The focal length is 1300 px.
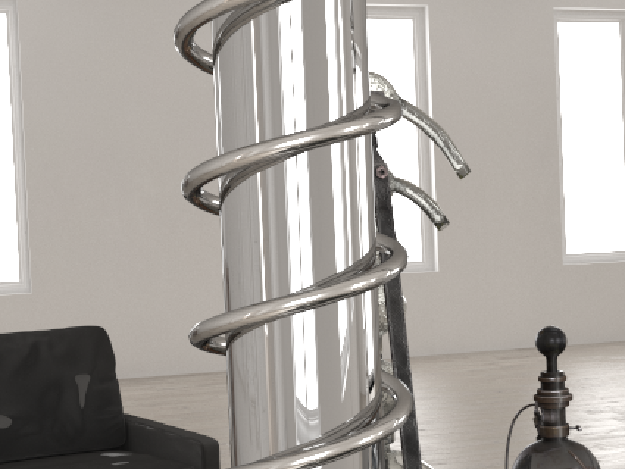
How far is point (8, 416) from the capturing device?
505 cm

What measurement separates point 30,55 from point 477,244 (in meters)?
4.56

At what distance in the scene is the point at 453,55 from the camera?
1284 cm

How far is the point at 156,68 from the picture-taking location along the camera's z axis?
12.2 m

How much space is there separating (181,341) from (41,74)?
8.89ft

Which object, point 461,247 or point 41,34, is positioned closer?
point 41,34

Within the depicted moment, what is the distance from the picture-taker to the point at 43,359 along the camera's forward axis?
17.1 ft

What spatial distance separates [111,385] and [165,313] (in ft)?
22.7

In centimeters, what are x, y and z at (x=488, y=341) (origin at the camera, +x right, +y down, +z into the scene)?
(177, 108, 1292)

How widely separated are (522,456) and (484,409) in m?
7.50

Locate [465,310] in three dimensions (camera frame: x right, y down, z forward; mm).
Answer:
(1526, 763, 12864)

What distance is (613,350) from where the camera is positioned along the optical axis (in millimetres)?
12344

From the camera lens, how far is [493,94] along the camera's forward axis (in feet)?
42.5

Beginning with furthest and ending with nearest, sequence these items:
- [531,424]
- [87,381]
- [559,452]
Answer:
[531,424] → [87,381] → [559,452]

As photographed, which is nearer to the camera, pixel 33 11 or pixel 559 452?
pixel 559 452

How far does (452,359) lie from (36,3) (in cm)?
497

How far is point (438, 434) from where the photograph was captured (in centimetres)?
803

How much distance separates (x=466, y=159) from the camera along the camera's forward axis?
507 inches

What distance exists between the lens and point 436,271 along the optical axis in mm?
12874

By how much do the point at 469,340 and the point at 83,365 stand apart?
26.3 feet

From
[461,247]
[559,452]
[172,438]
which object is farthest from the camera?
[461,247]

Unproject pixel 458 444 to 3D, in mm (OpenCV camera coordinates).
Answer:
(861, 1245, 7624)

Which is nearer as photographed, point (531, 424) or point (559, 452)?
point (559, 452)
